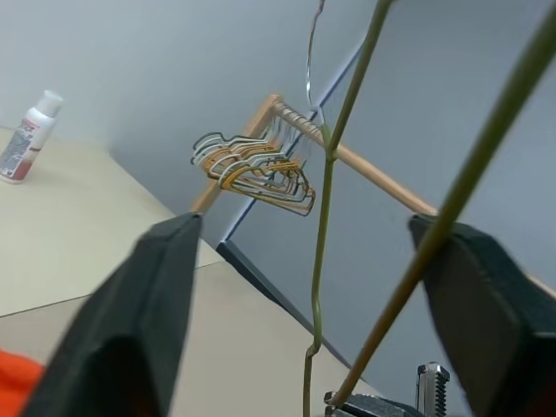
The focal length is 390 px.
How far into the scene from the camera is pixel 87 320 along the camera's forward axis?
6.8 cm

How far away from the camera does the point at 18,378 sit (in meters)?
0.27

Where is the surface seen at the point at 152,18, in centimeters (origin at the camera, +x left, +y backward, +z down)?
(23.7, -72.6, -35.9)

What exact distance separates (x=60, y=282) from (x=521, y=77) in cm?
45.1

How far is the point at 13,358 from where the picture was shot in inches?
10.72

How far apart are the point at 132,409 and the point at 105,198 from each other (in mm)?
647

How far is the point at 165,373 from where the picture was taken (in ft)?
0.24

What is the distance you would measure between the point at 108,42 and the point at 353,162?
496 mm

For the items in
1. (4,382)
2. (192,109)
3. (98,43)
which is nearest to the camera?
(4,382)

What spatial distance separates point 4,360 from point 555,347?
0.32m

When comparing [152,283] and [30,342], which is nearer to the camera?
[152,283]

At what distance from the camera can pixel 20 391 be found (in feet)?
0.88

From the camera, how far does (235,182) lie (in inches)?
27.67

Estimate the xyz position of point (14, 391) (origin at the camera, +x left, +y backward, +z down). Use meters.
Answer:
(0.185, -0.267, 0.129)

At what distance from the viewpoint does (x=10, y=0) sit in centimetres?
52.2

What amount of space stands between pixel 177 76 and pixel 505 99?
90.2 cm

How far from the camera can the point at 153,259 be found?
75 mm

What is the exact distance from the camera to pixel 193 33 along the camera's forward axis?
83.5 cm

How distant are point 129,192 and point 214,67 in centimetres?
40.8

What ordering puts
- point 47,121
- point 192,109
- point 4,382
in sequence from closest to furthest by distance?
1. point 4,382
2. point 47,121
3. point 192,109

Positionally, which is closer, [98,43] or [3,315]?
[3,315]

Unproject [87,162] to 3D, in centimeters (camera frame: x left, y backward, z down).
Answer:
(36.6, -74.1, -8.9)
